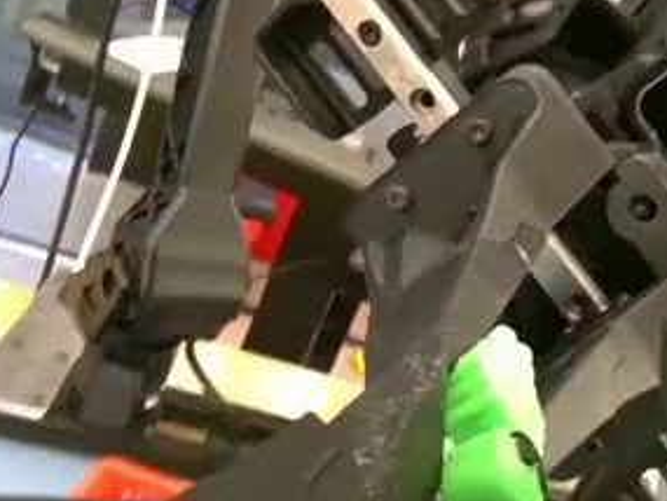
lens-to-spot at column 120, row 55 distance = 82.4 centimetres
camera-to-spot at column 300, row 10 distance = 18.6 centimetres
further back: the spot at column 511, row 244 or the spot at column 155, row 228 = the spot at column 155, row 228
